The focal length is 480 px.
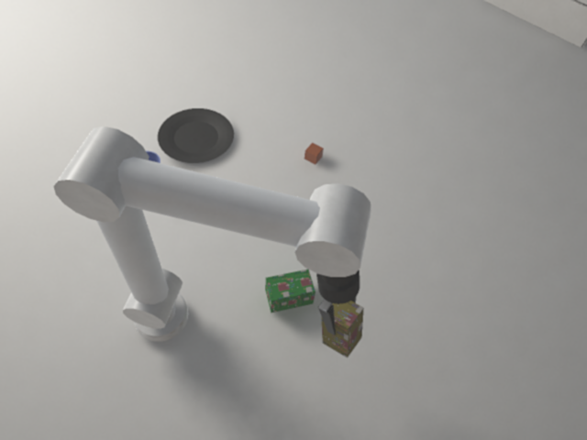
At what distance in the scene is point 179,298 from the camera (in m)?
1.31

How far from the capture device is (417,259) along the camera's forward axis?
57.47 inches

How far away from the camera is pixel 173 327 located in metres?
1.26

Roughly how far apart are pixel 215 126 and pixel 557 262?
121.2 centimetres

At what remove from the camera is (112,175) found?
75.8cm

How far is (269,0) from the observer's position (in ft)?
7.18

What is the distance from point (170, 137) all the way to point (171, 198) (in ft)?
3.17

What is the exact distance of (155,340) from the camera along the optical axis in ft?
4.14

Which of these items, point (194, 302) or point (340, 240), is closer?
point (340, 240)

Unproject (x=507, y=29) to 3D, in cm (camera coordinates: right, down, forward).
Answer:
(96.7, -85.9, 216.5)

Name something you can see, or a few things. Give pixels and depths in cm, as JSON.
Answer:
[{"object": "box", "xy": [345, 328], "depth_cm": 99.6}, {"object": "cube", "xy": [314, 153], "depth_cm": 161.6}, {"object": "plate", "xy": [195, 135], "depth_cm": 169.0}]

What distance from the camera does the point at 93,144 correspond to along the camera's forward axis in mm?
773

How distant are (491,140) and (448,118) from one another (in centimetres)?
17.7

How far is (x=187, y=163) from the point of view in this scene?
5.317 feet

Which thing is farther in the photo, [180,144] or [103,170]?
[180,144]

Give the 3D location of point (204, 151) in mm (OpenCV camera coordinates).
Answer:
(-307, -235, 1649)

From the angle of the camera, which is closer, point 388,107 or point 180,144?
point 180,144

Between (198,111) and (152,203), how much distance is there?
1039 millimetres
